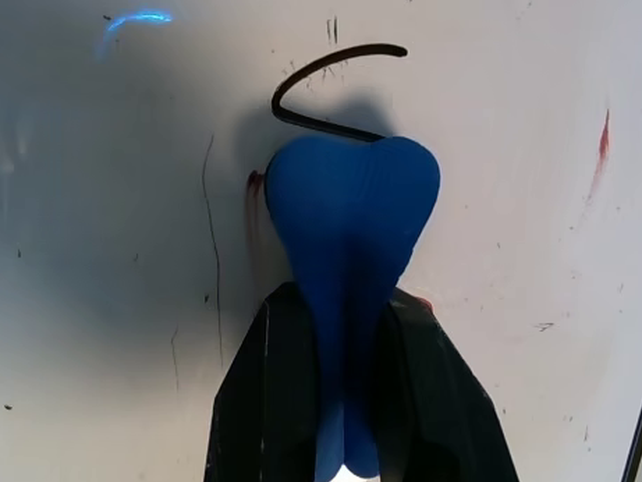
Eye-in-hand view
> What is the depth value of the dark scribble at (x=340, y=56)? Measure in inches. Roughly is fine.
about 4 in
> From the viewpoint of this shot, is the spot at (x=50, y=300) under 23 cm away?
yes
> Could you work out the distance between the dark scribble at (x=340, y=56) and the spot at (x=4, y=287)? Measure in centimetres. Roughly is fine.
about 8 cm
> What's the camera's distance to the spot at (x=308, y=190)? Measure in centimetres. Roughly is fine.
about 10 cm
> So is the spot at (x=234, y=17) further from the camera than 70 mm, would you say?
yes
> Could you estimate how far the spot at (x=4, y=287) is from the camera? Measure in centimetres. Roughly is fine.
about 10 cm
